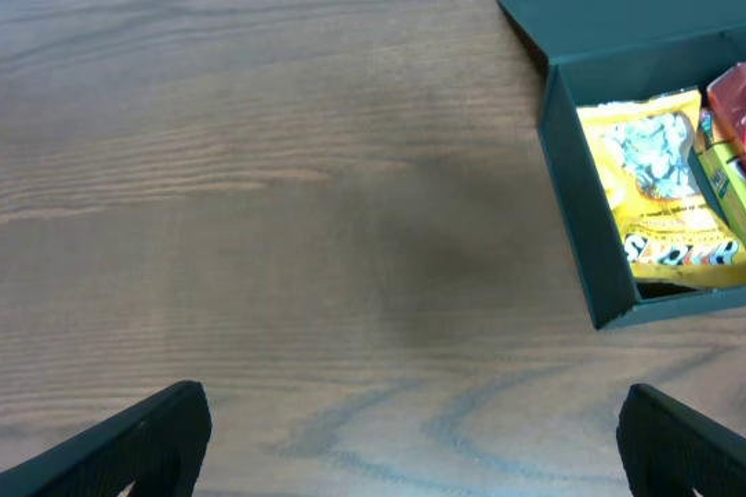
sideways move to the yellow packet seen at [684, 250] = right 18.7 cm
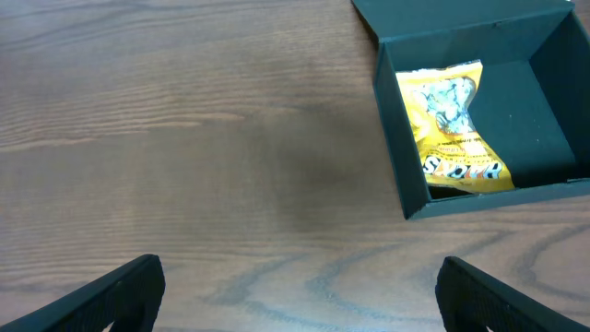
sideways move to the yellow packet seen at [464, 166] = right 17.1 cm
